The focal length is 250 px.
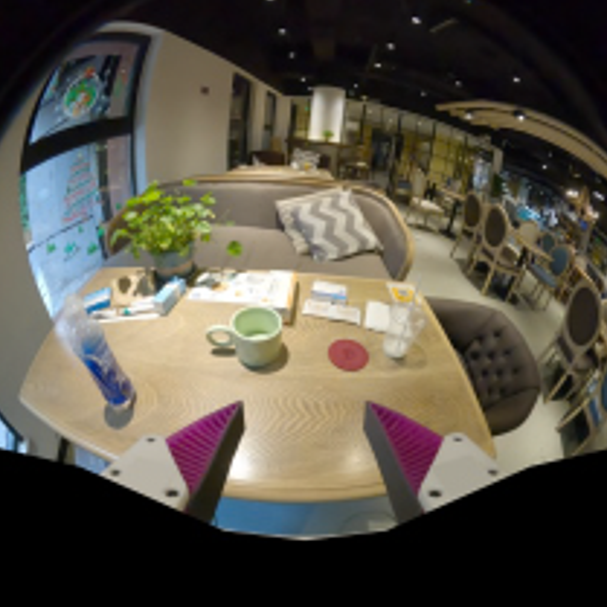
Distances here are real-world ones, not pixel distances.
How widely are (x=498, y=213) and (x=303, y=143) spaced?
143.01 inches

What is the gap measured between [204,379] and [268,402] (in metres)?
0.14

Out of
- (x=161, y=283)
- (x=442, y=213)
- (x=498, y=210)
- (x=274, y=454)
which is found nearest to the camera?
(x=274, y=454)

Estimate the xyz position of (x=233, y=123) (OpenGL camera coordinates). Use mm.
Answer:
(-1102, 2840, -3121)

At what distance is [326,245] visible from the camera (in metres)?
1.34

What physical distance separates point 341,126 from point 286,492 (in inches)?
220.49

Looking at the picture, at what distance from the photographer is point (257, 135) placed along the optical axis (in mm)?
3986

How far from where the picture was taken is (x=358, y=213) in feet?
4.64

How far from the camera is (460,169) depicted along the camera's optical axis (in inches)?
196.63

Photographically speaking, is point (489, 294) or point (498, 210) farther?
point (489, 294)

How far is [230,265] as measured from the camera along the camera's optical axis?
123.5 centimetres

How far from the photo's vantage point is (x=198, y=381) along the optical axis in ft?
1.47

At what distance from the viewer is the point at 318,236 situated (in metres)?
1.35

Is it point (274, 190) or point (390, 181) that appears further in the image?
point (390, 181)

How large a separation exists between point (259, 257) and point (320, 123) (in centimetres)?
451.8

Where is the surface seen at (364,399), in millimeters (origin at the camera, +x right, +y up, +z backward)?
(117, -184, -454)

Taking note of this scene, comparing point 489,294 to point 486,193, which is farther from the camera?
point 486,193

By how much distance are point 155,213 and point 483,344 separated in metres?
1.24

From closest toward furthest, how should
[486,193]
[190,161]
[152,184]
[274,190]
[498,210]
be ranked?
1. [152,184]
2. [274,190]
3. [498,210]
4. [190,161]
5. [486,193]

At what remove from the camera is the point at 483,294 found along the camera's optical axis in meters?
2.29

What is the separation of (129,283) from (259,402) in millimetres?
539

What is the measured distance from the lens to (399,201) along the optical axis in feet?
17.01

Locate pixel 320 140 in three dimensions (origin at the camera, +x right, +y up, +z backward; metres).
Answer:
(0.321, 3.106, -4.109)
